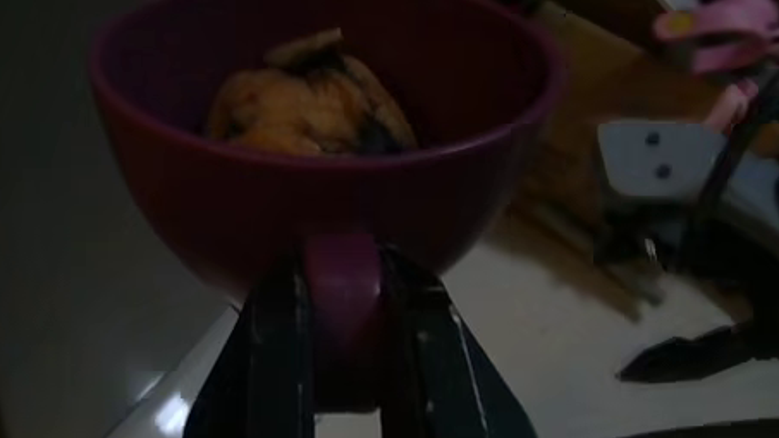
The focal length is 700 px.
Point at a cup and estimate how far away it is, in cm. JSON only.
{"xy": [324, 119], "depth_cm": 13.5}
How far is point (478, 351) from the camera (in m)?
0.08
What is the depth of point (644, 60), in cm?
89.2
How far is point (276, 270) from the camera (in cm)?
9.8
